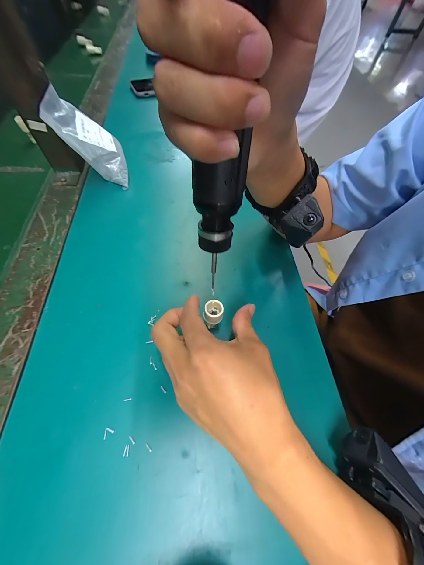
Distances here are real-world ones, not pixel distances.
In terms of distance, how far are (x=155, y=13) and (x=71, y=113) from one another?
334 mm

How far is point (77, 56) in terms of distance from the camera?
0.648 m

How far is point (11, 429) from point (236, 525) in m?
0.199

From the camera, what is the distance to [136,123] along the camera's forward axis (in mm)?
470

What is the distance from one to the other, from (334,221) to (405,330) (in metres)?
0.150

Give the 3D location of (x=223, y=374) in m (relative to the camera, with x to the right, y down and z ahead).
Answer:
(0.007, 0.061, 0.149)

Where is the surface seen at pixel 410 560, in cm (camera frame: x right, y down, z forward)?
(10.7, 15.0, 12.1)

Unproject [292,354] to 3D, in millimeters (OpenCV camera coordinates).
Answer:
(92, 82, 255)

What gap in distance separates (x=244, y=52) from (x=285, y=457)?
8.00 inches

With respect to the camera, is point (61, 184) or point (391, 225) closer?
point (391, 225)

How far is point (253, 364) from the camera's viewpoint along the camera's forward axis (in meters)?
0.161

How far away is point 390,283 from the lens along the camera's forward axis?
0.794 ft

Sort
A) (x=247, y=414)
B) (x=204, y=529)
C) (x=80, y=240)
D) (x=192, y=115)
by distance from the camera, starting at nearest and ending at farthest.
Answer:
(x=192, y=115)
(x=247, y=414)
(x=204, y=529)
(x=80, y=240)

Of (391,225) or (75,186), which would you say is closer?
(391,225)

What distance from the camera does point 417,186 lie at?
0.698 ft

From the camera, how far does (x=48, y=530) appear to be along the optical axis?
6.47 inches

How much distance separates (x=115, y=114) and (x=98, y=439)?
0.588 metres

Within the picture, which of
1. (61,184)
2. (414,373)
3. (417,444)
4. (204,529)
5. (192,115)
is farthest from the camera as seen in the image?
(61,184)

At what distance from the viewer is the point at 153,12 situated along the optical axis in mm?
81

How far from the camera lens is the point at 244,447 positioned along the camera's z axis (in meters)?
0.143

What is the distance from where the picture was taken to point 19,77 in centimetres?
26.4

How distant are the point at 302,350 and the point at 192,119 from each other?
0.792ft

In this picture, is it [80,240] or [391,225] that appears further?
[80,240]
